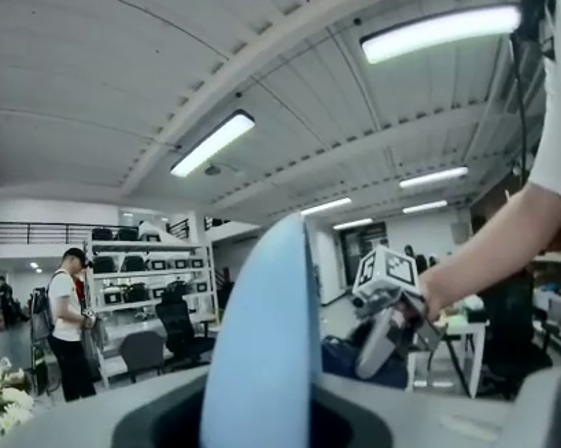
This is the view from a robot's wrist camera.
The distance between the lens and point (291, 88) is 2.00 m.
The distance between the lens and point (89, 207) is 4.13 m.
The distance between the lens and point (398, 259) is 0.30 m.
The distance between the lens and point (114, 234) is 2.29 m.
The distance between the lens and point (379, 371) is 0.21 m.
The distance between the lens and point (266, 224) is 4.97 m.
